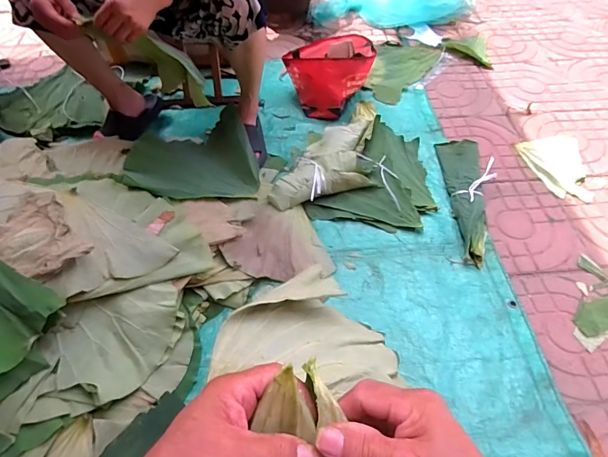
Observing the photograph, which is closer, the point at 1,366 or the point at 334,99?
the point at 1,366

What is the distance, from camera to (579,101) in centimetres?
137.3

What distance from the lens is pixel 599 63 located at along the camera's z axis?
151.3 centimetres

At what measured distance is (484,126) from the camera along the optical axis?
1294 millimetres

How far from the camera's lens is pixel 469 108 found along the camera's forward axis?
1.344 meters

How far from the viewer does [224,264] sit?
963 millimetres

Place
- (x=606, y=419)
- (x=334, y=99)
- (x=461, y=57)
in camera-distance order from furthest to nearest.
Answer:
1. (x=461, y=57)
2. (x=334, y=99)
3. (x=606, y=419)

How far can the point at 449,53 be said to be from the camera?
1.519 metres

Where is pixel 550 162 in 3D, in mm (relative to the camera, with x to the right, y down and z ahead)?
(739, -197, 1205)

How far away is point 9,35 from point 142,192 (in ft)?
3.907

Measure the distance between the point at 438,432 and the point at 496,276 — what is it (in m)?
0.810

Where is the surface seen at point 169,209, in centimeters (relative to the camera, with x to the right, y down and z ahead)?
(-31.6, -4.5, 94.3)

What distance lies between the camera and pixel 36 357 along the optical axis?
0.754 m

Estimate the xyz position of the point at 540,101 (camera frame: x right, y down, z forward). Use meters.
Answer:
(0.804, -0.432, 1.365)

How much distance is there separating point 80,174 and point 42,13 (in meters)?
0.338

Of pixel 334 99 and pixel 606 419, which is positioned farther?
pixel 334 99

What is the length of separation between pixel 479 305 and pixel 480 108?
726 mm

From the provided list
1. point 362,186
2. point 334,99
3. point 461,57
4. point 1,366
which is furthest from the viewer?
point 461,57

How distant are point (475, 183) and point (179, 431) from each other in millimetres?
1045

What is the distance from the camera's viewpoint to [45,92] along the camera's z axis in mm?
1335

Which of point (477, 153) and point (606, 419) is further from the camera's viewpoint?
point (477, 153)

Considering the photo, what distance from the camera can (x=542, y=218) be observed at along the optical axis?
1.088 m

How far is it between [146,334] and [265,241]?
34.4 centimetres
